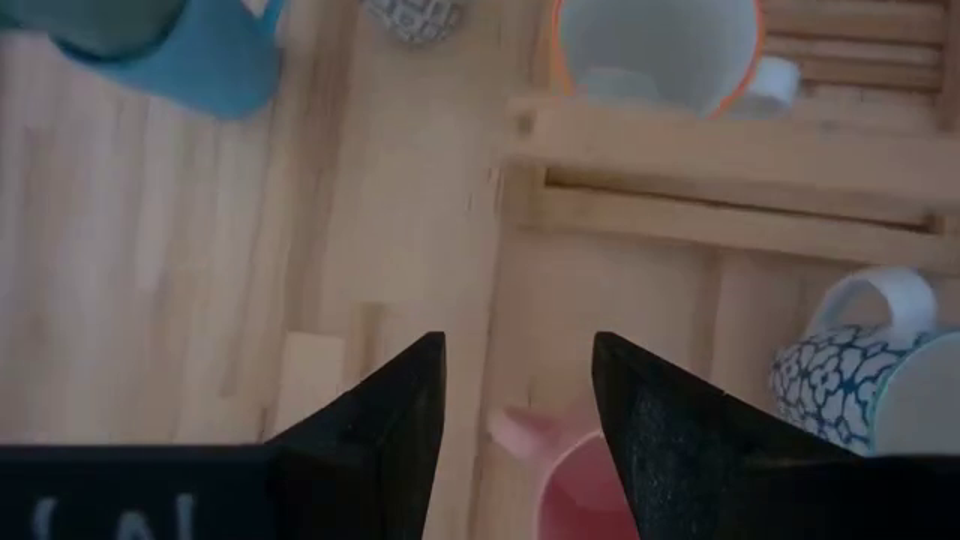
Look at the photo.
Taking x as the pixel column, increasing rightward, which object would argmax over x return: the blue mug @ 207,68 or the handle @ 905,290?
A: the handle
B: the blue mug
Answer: A
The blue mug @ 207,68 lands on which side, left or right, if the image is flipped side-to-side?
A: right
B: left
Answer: A
